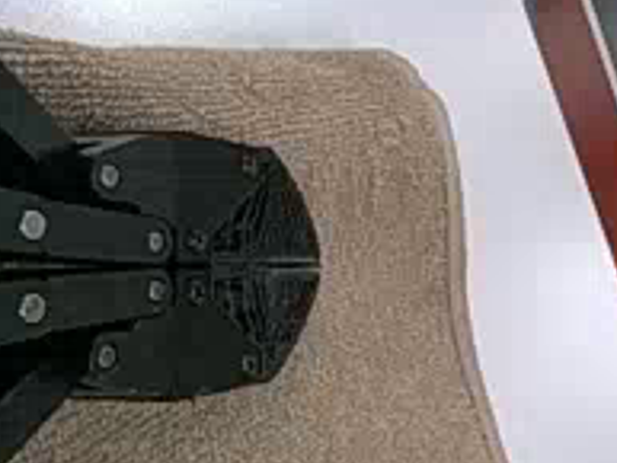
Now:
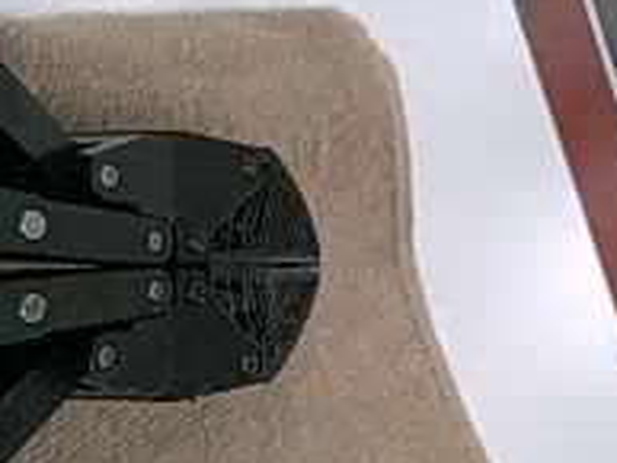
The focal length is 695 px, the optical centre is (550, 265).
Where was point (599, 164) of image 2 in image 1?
[611, 191]
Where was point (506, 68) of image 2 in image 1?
[528, 94]
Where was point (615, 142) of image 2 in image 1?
out of view
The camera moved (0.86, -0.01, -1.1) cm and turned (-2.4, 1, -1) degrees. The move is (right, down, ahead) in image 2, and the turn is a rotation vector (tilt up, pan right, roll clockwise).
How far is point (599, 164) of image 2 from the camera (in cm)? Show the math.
In image 1: (611, 191)
Lens distortion: small
With the camera's turn undone = (611, 191) rotated by (2.4, -1, 1) degrees = (601, 163)
Parallax in x = 601 - 599 = 2 px, too small to triangulate
Depth by eye ≈ 271.3 cm
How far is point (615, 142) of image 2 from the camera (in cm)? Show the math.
In image 1: out of view, so can't triangulate
Depth by eye ≈ 289.6 cm
